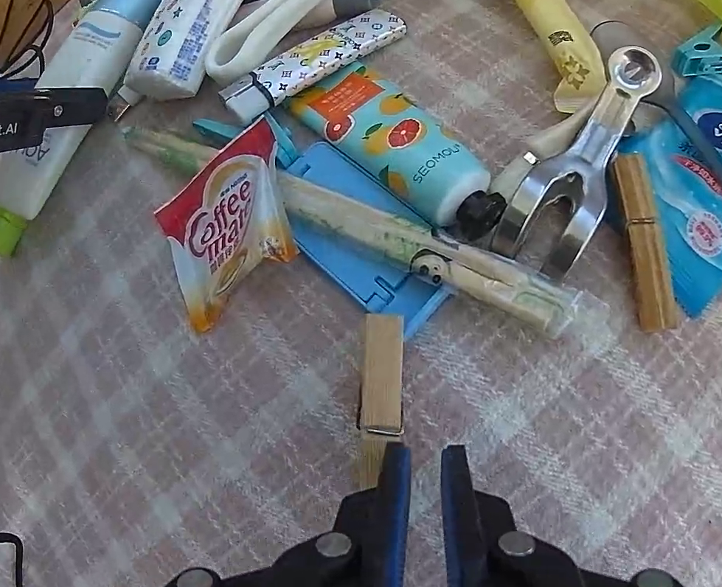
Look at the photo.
**Identify whichever of the spot at pixel <102, 244> and the spot at pixel <675, 411> lies farther from the camera.**
The spot at pixel <102, 244>

**Compute the norm of the vector from the spot at pixel <686, 436> to the spot at pixel <568, 520>. (in m)**
0.048 m

**Measure the spot at pixel <102, 244> to the spot at pixel <330, 318>, straight line. (in m)**
0.120 m

**Depth comparison between the spot at pixel <686, 436> and the spot at pixel <228, 499>: which is farther?**
The spot at pixel <228, 499>

**The spot at pixel <557, 351>: more than 0.3 m from the lens or not? (yes/no)**
No

**What's the camera's distance to the spot at pixel <330, 318>? (in m)**
0.149 m

